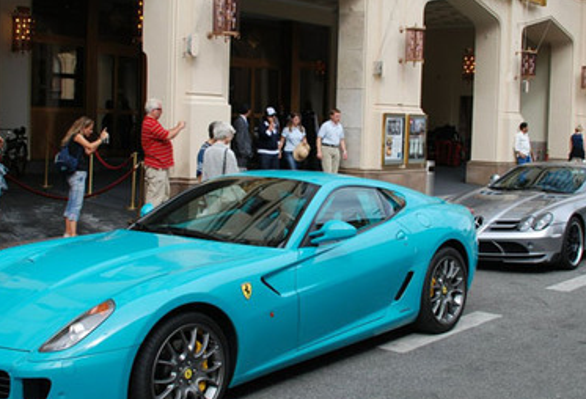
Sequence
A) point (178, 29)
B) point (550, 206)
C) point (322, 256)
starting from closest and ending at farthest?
point (322, 256) < point (550, 206) < point (178, 29)

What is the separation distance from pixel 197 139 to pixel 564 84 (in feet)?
55.7

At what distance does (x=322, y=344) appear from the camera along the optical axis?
5424 mm

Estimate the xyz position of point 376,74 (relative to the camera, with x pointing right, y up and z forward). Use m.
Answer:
(1.80, 2.69, 16.71)

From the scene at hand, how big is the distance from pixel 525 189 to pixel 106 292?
8.09 meters

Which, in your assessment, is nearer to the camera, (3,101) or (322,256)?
(322,256)

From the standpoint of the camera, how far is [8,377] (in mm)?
4073

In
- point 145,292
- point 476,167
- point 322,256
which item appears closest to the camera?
point 145,292

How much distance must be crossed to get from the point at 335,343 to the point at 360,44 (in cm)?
1192

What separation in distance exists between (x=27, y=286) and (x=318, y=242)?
189 centimetres

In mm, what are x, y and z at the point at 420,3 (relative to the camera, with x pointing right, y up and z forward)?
(2905, 4465, 17630)

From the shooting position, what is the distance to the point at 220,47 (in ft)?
42.5

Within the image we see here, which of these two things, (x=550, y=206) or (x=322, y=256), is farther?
(x=550, y=206)

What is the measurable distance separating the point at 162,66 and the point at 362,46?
5466 mm

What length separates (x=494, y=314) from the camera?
7.53 meters

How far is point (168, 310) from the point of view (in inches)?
170

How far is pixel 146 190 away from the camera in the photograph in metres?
10.9

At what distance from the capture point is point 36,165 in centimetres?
1715

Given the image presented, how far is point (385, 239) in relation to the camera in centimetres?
604

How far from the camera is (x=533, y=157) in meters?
24.9

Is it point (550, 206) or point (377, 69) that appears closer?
point (550, 206)

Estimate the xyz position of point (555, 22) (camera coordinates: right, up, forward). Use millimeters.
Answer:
(8183, 5512, 24037)

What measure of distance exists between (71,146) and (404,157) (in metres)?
9.21
